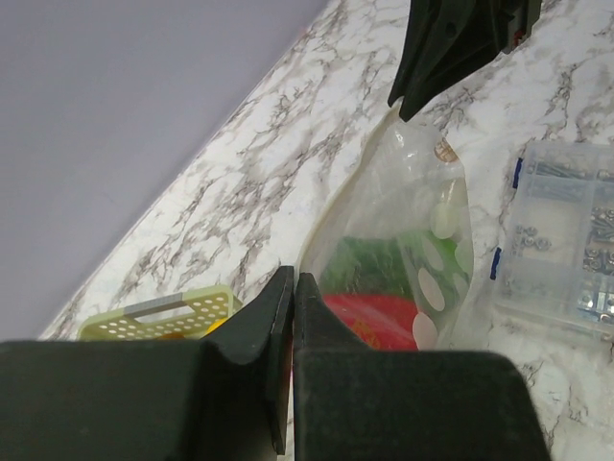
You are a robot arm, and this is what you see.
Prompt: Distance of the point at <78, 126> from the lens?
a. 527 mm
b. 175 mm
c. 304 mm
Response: a. 527 mm

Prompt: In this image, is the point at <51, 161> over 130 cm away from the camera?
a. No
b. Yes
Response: a. No

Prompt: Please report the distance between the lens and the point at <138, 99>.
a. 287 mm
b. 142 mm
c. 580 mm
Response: c. 580 mm

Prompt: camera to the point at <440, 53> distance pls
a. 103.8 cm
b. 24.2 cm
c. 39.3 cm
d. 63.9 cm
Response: b. 24.2 cm

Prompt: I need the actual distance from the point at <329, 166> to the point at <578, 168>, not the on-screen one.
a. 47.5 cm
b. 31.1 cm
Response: b. 31.1 cm

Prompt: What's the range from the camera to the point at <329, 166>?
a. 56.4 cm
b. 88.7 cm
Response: a. 56.4 cm

